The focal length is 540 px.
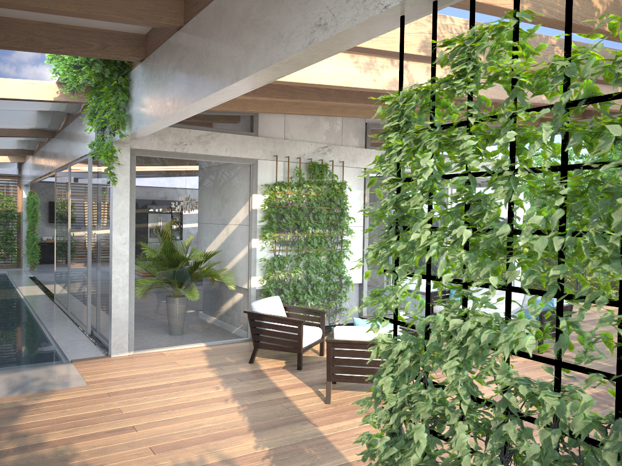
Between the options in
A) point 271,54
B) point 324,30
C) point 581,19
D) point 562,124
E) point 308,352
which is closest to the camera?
point 562,124

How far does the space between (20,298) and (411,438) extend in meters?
11.9

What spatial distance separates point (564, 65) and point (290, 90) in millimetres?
5041

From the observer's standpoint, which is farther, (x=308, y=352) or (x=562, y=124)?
(x=308, y=352)

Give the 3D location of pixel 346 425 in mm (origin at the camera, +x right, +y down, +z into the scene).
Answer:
(309, 1675, 4680)

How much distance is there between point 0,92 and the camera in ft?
23.5

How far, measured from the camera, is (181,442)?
14.0ft

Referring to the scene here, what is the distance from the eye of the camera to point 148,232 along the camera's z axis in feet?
23.2

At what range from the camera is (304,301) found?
820 centimetres

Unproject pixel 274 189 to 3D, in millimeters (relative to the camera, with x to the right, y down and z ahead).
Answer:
(-531, -647, 7909)

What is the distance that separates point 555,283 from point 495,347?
0.34 meters

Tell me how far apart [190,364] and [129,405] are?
1467 millimetres

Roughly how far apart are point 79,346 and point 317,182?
4107mm

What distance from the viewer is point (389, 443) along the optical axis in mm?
2404

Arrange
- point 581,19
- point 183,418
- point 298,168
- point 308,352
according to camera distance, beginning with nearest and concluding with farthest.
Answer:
point 581,19
point 183,418
point 308,352
point 298,168

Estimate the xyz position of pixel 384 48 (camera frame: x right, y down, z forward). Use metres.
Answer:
(0.61, -1.53, 4.46)

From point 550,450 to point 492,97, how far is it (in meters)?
6.21

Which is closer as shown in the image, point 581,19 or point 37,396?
point 581,19

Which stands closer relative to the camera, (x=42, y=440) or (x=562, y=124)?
(x=562, y=124)

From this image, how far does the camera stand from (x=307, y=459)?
4003 mm

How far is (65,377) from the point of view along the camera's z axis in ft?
19.5

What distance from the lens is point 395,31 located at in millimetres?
4520

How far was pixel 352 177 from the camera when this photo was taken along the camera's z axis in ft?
28.9
